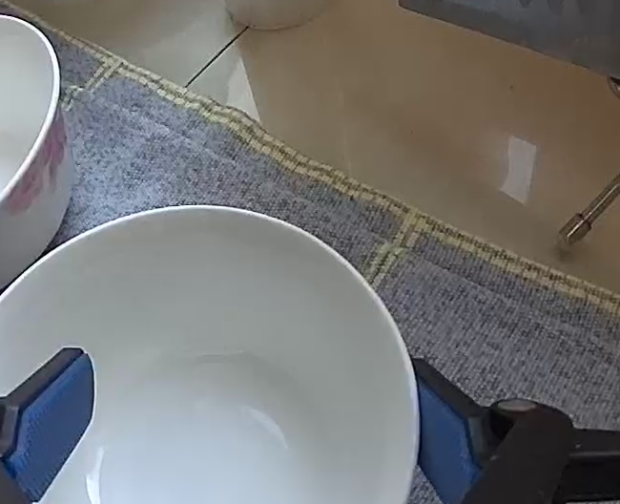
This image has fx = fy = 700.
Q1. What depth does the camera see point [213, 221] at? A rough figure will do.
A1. 16 centimetres

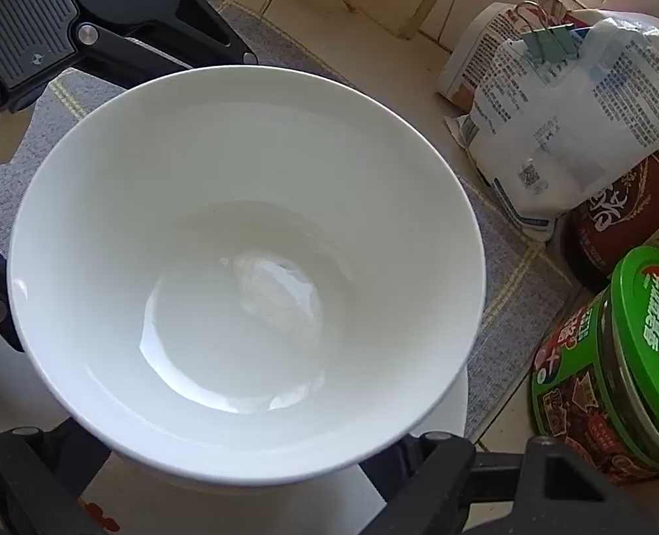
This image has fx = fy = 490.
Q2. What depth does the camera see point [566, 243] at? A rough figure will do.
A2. 28 centimetres

